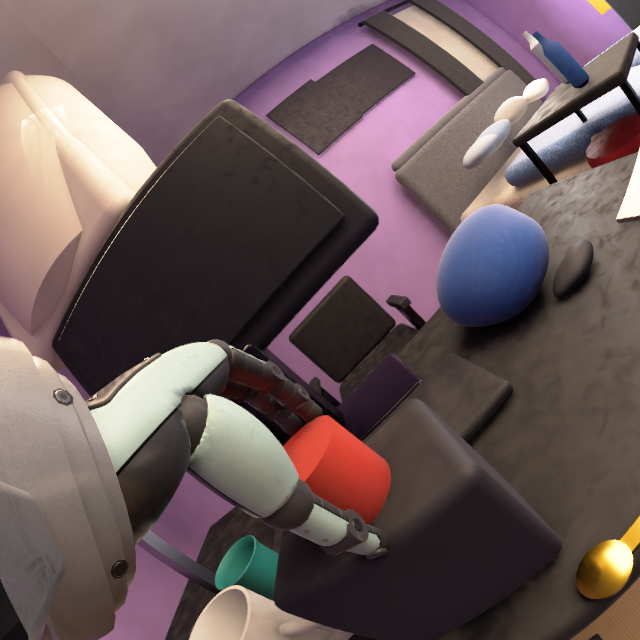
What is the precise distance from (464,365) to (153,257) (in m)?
0.521

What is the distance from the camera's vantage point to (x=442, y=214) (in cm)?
202.3

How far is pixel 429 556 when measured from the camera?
0.096 metres

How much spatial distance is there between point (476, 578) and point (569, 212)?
556 millimetres

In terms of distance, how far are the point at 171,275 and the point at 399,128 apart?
8.068 ft

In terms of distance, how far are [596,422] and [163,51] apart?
7.522ft

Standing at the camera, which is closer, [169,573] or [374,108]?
[169,573]

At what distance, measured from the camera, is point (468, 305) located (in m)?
0.371

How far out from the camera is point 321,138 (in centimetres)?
209.9

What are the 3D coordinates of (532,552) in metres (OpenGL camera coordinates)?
(0.120, -0.132, -0.100)

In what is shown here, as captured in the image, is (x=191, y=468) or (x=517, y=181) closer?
(x=191, y=468)

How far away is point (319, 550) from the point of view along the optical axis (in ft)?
0.392

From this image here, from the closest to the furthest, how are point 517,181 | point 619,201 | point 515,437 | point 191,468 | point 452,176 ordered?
point 191,468, point 515,437, point 619,201, point 517,181, point 452,176

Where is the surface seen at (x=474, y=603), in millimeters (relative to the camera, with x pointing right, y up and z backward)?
(95, -174, -105)

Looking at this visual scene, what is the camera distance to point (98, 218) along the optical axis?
44.3cm

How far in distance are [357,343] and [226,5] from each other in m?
2.333

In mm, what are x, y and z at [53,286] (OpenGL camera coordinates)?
(-549, 69, -438)

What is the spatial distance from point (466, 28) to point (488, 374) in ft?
12.388

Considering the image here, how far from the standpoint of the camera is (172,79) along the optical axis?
1.374 metres

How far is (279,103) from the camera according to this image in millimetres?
2079

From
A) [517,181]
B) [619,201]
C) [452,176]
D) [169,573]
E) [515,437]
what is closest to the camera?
[515,437]

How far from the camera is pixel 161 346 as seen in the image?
478 millimetres

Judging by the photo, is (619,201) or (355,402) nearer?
(619,201)
